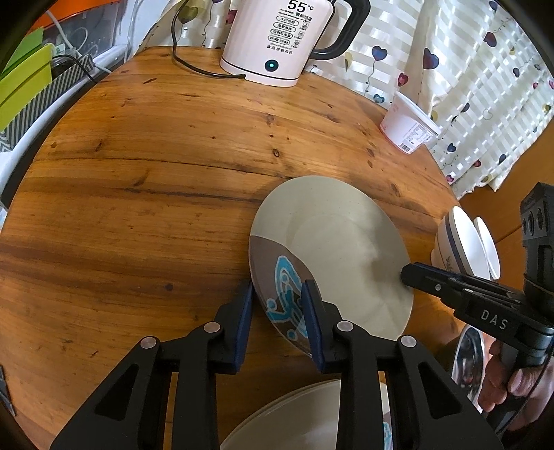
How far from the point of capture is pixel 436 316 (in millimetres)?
183

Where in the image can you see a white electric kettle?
(284, 41)

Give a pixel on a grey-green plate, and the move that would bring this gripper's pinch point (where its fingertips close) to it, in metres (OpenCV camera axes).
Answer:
[332,249], offset (0.045, -0.021, 0.033)

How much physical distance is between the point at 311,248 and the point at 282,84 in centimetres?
28.4

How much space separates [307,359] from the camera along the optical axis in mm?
123

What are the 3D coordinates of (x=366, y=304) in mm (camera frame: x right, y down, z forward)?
(71, 57, 149)

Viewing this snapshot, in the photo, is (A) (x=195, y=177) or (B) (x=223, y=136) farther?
(B) (x=223, y=136)

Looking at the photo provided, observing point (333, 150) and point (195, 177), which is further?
point (333, 150)

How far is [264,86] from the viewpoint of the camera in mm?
274

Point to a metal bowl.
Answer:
(467, 356)

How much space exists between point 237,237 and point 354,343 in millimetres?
104

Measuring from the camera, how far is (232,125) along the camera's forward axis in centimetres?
20.0

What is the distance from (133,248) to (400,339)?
0.154 meters

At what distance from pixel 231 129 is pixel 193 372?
0.208m

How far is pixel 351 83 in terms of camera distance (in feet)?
1.473

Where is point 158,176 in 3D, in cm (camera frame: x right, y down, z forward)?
(-9.2, -4.4, 14.5)

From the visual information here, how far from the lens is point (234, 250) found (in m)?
0.141

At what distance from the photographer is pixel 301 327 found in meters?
0.114

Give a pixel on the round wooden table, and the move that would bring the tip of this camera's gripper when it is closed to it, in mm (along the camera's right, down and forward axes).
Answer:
[138, 173], offset (-109, -82, 9)

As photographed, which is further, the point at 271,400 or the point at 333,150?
the point at 333,150

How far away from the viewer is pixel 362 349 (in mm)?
63

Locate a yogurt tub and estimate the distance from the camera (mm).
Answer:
(408, 128), 297 mm
